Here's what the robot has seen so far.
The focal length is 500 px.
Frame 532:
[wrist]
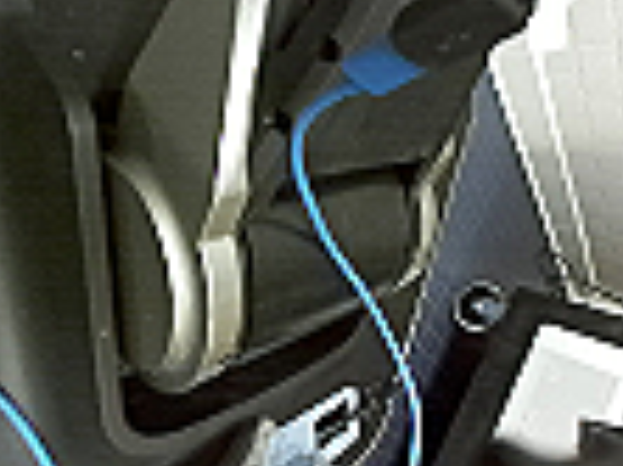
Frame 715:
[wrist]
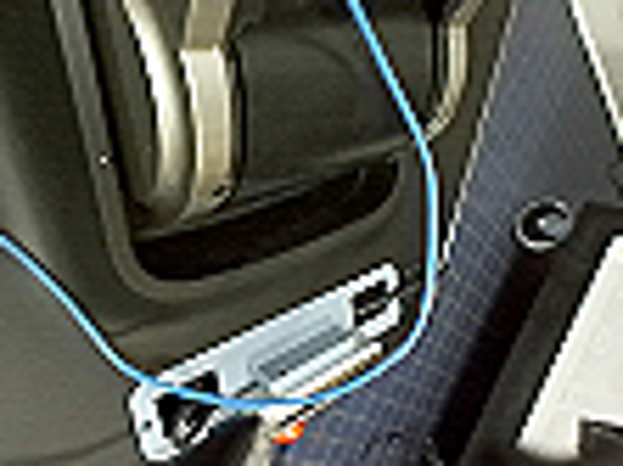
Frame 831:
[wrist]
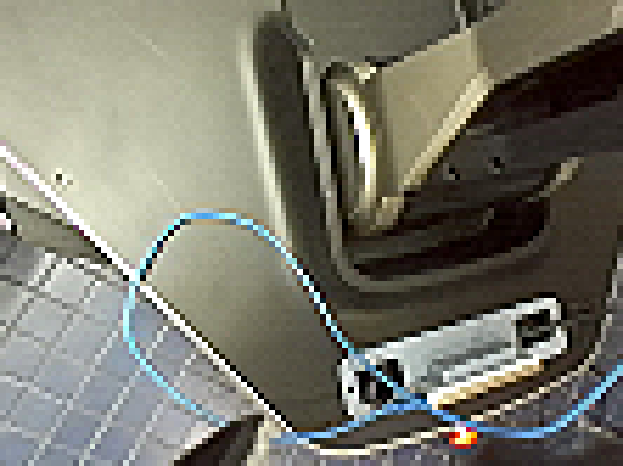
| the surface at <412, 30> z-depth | 46.0 cm |
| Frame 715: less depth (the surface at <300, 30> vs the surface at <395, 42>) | the surface at <300, 30> |
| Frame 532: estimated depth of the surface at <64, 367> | 23.7 cm |
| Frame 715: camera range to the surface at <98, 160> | 22.1 cm |
